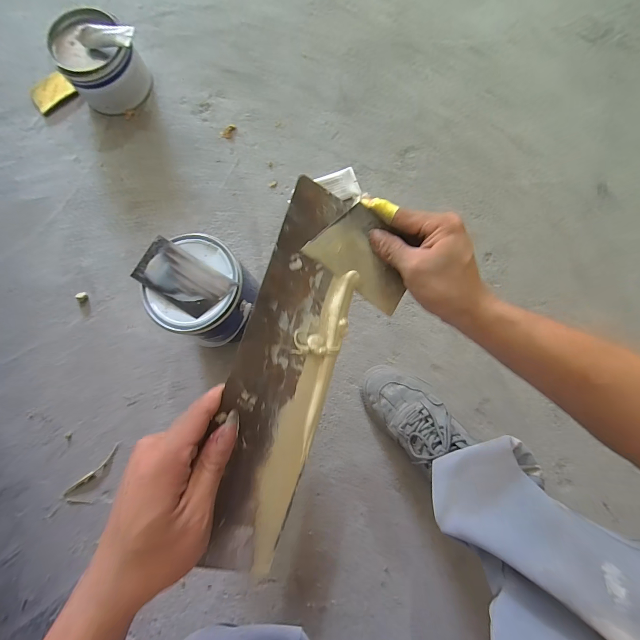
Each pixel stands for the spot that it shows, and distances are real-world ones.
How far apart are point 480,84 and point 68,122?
884 mm

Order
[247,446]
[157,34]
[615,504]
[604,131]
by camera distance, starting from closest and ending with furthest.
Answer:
1. [247,446]
2. [615,504]
3. [604,131]
4. [157,34]

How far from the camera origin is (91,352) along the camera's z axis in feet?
2.028

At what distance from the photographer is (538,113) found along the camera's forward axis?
2.053 ft

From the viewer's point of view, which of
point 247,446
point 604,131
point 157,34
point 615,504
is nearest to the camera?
point 247,446

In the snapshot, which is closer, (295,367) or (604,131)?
(295,367)

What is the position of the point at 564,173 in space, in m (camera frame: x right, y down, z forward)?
(0.458, -0.276, 0.606)

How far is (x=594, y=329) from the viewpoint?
22.04 inches

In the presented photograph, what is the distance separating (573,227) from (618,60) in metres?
0.354

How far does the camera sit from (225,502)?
0.243 m

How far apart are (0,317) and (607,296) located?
1.134m

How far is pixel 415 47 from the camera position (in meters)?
0.678

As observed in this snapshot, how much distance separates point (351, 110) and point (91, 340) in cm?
69.2

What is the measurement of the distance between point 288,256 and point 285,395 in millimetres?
119

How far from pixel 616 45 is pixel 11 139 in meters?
1.279

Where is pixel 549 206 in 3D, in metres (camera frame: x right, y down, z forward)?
(0.427, -0.212, 0.601)

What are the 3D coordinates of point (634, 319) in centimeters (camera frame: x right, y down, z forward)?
(54.9, 0.0, 56.3)

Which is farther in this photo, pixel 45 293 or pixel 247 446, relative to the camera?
pixel 45 293

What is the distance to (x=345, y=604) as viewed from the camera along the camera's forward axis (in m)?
0.522

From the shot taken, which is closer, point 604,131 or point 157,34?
point 604,131

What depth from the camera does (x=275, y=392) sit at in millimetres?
263

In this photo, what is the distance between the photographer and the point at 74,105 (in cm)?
72.9

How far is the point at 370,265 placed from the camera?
0.320 metres
